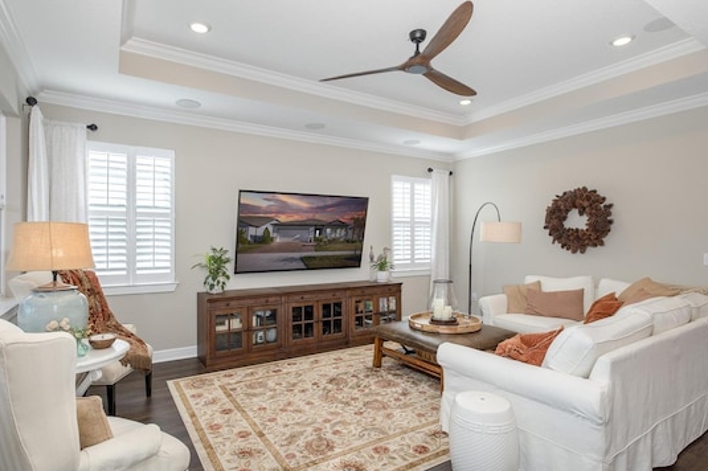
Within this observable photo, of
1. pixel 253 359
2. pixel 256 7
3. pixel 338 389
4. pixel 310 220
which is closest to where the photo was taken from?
pixel 256 7

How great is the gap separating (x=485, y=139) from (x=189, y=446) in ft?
16.5

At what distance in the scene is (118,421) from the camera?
203 cm

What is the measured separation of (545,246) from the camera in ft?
18.2

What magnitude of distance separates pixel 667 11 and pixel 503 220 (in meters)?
3.64

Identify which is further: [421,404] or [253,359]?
[253,359]

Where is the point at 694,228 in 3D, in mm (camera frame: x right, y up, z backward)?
(3454, 72, -4257)

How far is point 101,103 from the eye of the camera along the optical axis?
4.19 meters

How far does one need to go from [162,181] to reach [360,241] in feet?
8.88

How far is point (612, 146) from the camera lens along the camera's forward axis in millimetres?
4882

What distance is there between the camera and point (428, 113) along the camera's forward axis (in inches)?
212

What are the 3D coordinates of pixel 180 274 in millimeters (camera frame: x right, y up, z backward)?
(-1970, -444, -4618)

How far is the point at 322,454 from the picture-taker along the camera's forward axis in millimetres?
2650

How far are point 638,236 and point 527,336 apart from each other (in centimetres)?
282

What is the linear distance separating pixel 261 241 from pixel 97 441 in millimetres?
3492

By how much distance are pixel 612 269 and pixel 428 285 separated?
2.59 metres

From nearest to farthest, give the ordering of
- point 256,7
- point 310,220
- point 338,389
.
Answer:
point 256,7, point 338,389, point 310,220

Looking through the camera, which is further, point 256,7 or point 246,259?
point 246,259

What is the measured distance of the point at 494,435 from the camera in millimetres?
2147

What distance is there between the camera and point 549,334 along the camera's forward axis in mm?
2725

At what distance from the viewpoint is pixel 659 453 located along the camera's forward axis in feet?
8.18

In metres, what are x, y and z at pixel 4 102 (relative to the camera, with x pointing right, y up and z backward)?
(-2.67, 1.01, -3.09)

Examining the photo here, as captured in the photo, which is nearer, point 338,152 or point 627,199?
point 627,199
